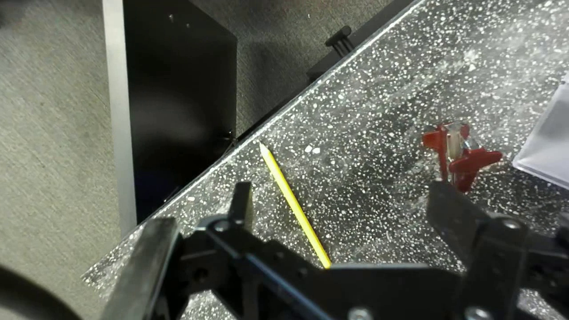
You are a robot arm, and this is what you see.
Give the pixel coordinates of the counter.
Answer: (377, 111)
